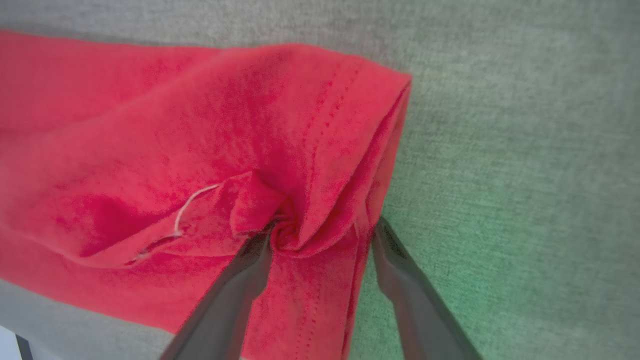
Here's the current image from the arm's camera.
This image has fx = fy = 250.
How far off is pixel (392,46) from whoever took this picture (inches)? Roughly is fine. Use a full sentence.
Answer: Relative to the camera, pixel (392,46) sits at a depth of 3 in.
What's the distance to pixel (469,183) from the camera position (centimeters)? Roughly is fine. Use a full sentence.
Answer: The estimated depth of pixel (469,183) from the camera is 8 cm.
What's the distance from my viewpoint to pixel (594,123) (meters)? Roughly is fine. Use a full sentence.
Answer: Measured from the camera, pixel (594,123) is 0.07 m away.
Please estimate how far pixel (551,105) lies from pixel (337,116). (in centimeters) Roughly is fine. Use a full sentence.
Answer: A string stretched from pixel (551,105) to pixel (337,116) would measure 6 cm.
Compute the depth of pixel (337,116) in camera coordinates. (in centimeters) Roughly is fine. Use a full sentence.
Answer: From where the picture was taken, pixel (337,116) is about 8 cm away.
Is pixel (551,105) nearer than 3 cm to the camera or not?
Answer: nope
